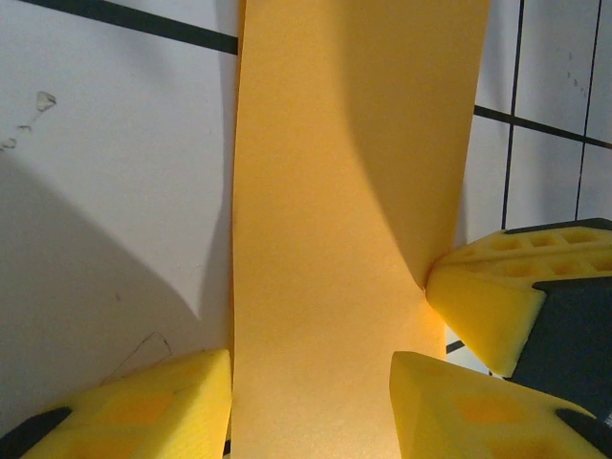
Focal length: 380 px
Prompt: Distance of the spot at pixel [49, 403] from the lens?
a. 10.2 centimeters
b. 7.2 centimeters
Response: b

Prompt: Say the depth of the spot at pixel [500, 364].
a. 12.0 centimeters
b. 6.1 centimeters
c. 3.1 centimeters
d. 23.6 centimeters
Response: a

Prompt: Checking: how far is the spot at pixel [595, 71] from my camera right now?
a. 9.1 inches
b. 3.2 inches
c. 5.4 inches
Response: a

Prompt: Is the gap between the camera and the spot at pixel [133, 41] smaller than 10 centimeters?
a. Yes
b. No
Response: a

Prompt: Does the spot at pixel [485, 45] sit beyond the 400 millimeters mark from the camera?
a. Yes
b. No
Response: b

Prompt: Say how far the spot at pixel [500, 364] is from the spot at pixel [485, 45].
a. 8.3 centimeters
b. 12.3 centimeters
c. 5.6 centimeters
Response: b

